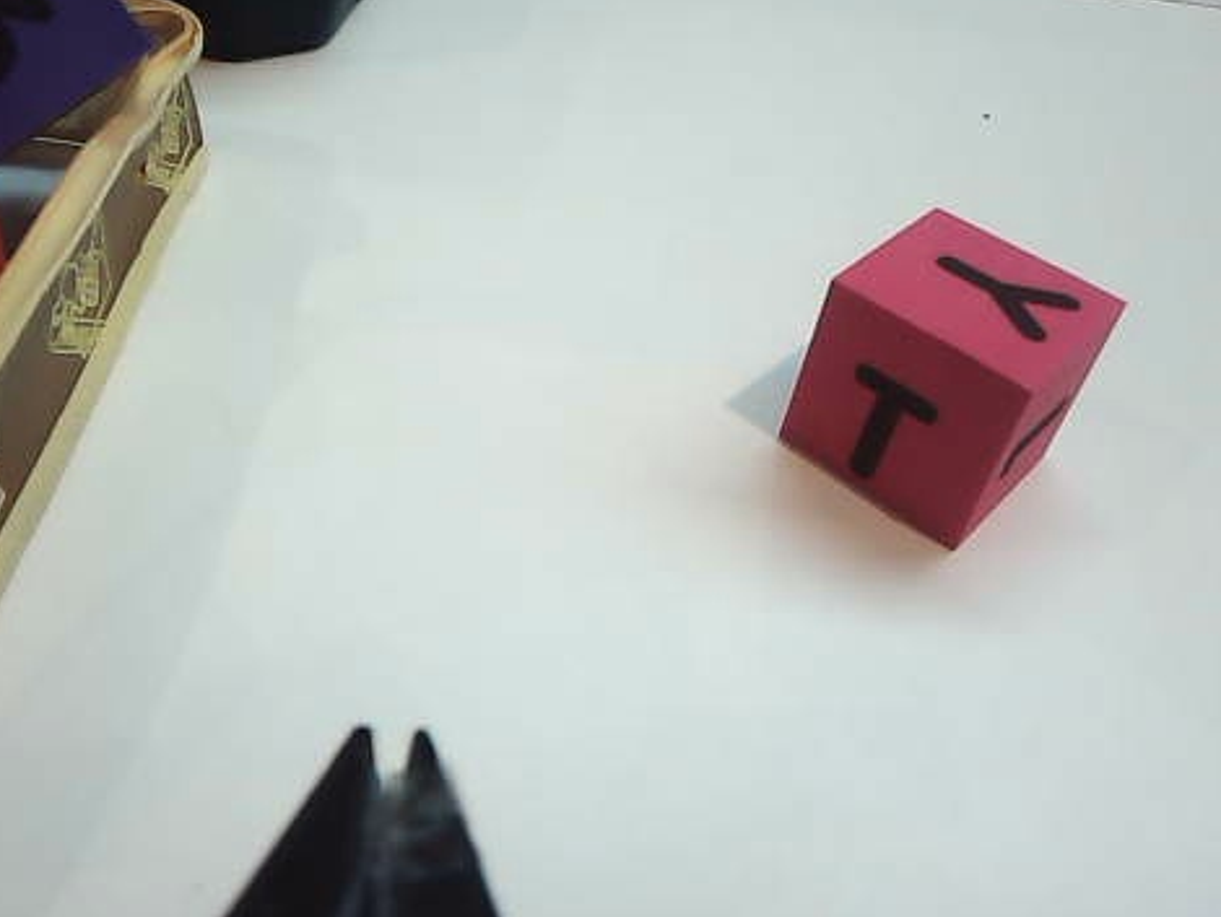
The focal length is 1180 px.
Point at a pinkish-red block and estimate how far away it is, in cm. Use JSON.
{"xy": [952, 354], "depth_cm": 25.6}
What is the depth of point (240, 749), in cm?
22.0
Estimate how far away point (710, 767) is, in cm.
22.6
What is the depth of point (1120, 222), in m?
0.41
